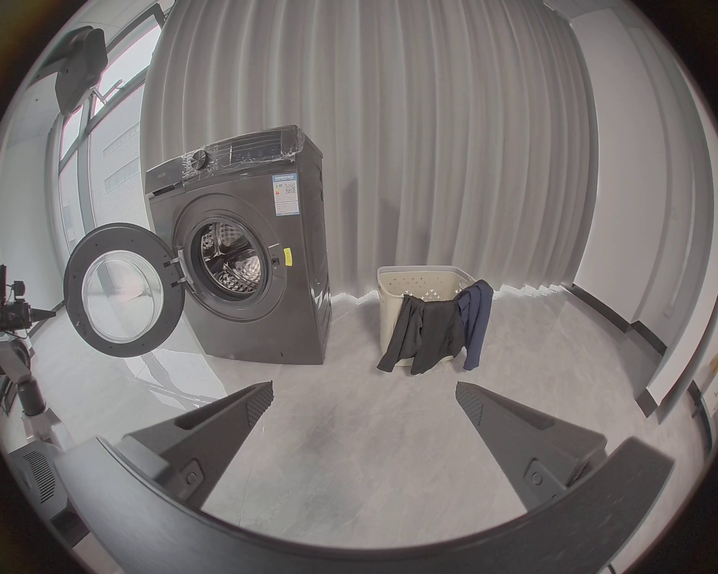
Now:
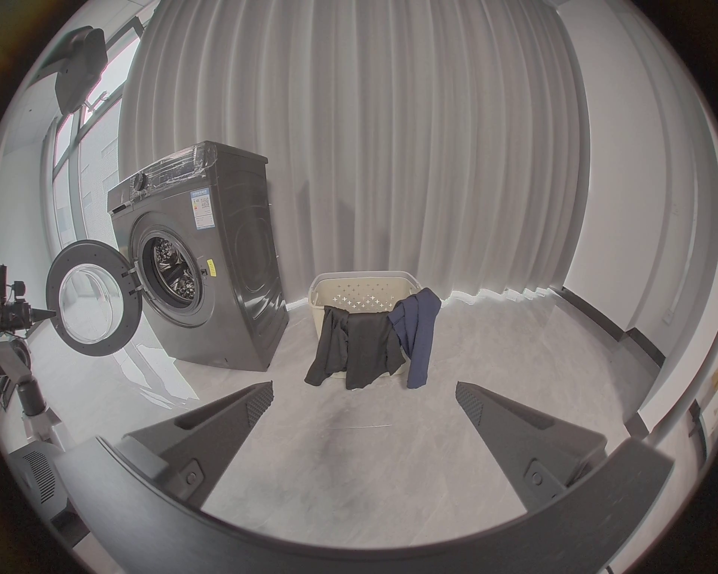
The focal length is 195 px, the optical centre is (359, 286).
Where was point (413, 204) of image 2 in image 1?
[449, 206]
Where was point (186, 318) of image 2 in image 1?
[240, 312]
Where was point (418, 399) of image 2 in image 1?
[471, 380]
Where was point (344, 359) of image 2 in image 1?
[418, 344]
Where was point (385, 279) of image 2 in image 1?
[437, 273]
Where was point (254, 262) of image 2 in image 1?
[318, 254]
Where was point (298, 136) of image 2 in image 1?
[346, 135]
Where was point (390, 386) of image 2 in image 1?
[444, 370]
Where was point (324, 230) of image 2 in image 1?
[368, 227]
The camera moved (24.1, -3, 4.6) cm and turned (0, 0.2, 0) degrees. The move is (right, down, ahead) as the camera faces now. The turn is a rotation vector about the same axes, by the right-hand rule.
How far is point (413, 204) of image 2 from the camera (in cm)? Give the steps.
Match in image 1: (449, 206)
Lens distortion: too large to triangulate
Depth by eye ≈ 101.1 cm
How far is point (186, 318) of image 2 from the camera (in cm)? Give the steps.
Match in image 1: (240, 312)
Lens distortion: too large to triangulate
Depth by eye ≈ 60.8 cm
